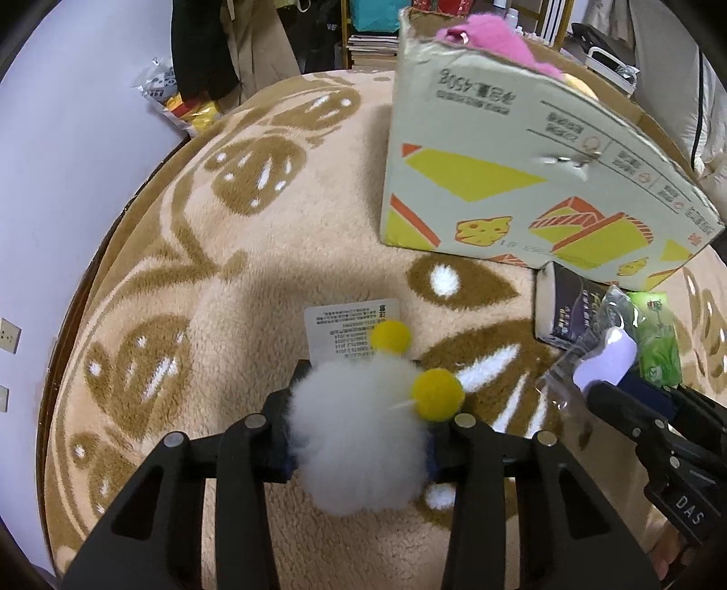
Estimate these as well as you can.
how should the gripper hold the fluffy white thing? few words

Gently, with a light squeeze

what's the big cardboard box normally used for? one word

Storage

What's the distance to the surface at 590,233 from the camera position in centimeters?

About 10.9 cm from the camera.

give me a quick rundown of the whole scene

A black gripper is over a surface covered in tan fabric with a brown floral pattern, with a fluffy white object with yellow pompoms between its jaws. A printed cardboard box with a pink item on top sits at the upper right, with a few small packages in front of it. Another black gripper is partly visible at the right, by a lilac item in clear plastic.

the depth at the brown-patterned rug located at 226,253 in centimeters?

It's roughly 17.3 cm from the lens.

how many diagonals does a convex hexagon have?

Nine diagonals

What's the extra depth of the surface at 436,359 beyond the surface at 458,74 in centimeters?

The gap is 7.8 cm.

